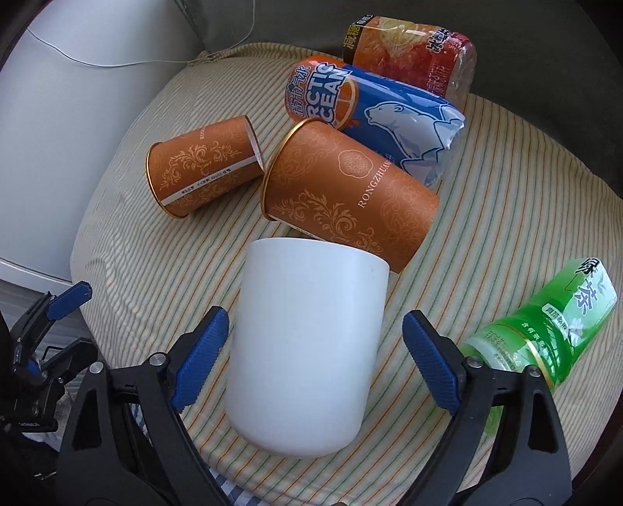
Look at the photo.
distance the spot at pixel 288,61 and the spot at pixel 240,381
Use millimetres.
329mm
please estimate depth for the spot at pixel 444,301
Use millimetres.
132mm
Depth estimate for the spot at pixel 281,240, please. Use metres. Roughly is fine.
0.09m
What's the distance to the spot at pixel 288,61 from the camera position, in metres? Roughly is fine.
0.24m
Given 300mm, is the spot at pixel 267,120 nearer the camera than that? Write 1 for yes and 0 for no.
1
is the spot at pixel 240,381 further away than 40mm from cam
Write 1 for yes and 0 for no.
1
